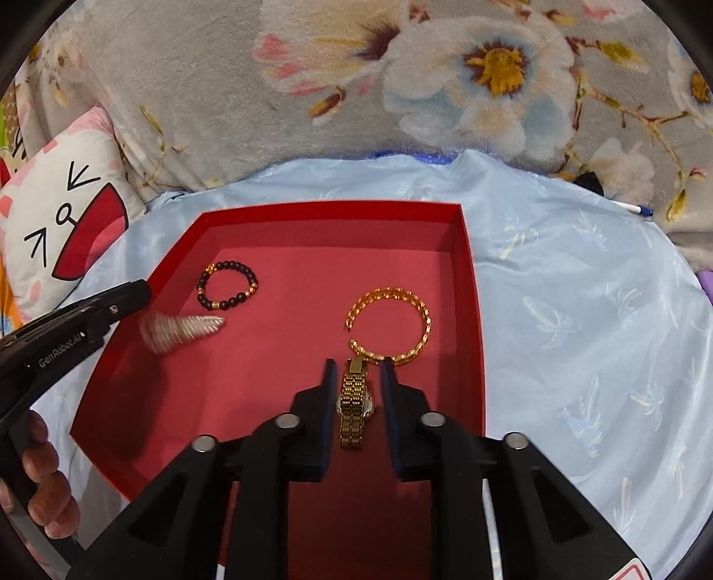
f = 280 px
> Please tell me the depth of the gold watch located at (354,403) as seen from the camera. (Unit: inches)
5.6 in.
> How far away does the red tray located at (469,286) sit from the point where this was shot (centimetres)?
14.8 cm.
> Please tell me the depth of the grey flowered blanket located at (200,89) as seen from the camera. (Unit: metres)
0.238 m.
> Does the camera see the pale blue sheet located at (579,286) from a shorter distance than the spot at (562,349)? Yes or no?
No.
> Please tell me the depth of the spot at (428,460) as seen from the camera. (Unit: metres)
0.065 m.
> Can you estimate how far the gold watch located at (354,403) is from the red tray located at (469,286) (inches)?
3.6 in.
